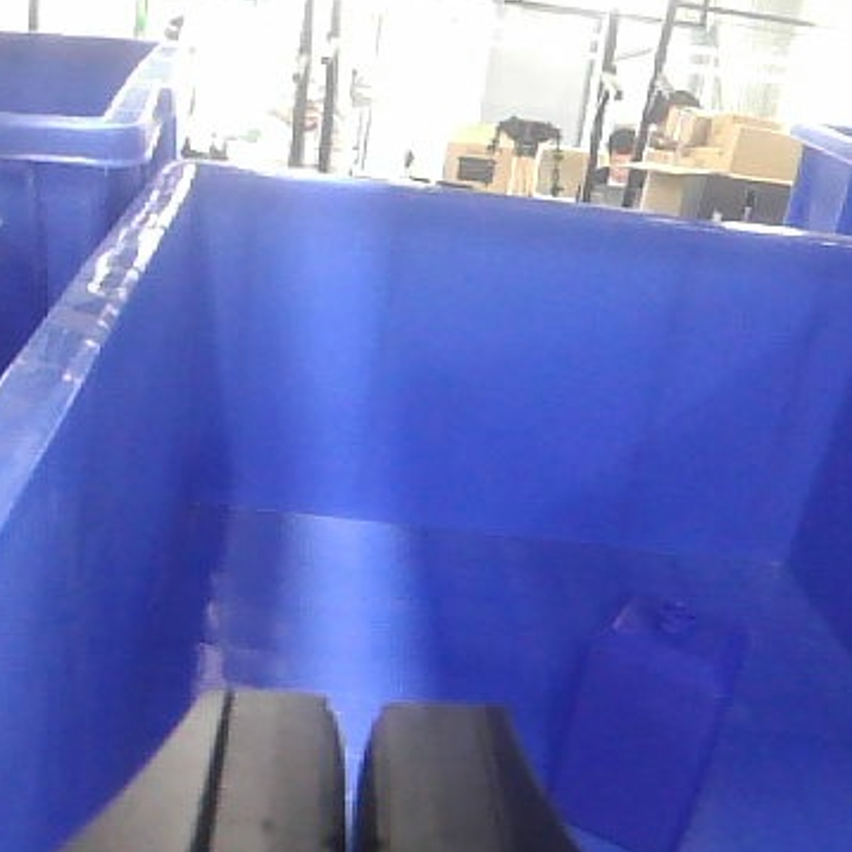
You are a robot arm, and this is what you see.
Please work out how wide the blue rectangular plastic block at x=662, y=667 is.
4.3 centimeters
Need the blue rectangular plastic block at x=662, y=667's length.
8.4 centimeters
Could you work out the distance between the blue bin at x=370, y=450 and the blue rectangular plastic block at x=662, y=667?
24.2 centimeters
